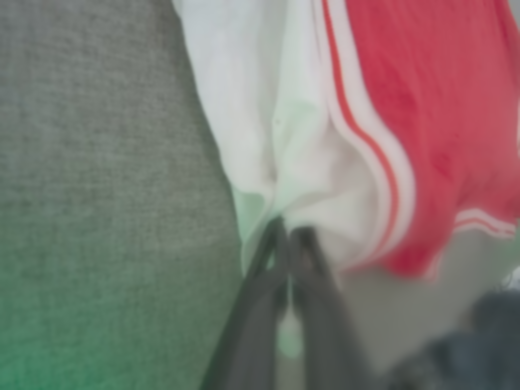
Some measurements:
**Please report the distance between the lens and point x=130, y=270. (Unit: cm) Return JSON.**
{"value_cm": 8.8}

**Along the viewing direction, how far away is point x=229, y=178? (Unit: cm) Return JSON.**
{"value_cm": 9.9}

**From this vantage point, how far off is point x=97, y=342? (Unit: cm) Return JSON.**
{"value_cm": 8.5}

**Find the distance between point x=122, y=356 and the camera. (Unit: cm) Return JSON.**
{"value_cm": 8.8}

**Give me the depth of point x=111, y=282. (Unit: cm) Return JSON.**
{"value_cm": 8.6}

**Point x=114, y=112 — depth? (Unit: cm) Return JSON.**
{"value_cm": 8.4}

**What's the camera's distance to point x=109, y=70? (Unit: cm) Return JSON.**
{"value_cm": 8.3}

